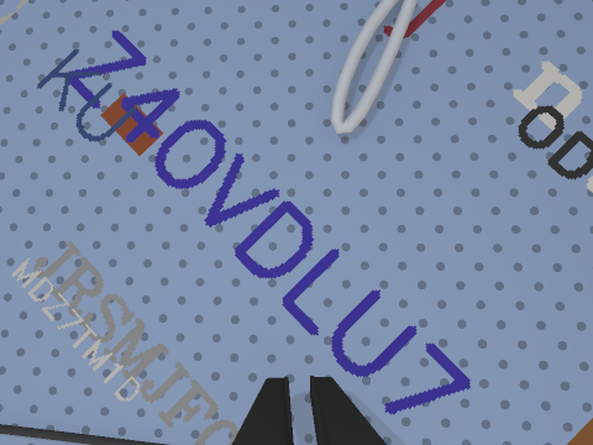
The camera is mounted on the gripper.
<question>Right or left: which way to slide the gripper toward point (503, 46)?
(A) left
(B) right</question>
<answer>(B) right</answer>
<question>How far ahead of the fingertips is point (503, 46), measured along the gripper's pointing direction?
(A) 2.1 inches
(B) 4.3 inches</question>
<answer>(A) 2.1 inches</answer>
